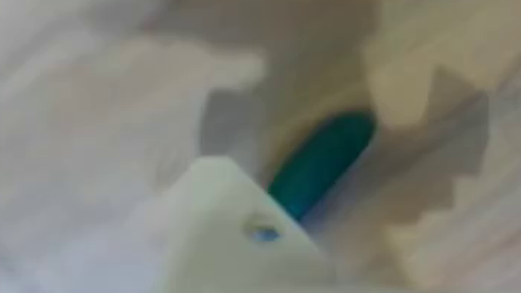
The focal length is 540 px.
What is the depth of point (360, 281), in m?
0.355
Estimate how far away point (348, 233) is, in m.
0.352
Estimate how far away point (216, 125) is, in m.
0.332
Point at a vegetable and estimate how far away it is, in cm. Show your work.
Location: (320, 160)
Opposite edges: (305, 138), (343, 176)
Size in the image = √((343 − 305)² + (176 − 138)²) = 54 px
Actual size ≈ 3.2 cm
Depth = focal length × actual size ÷ size in the image = 540 × 3.2 ÷ 54 = 32.0 cm
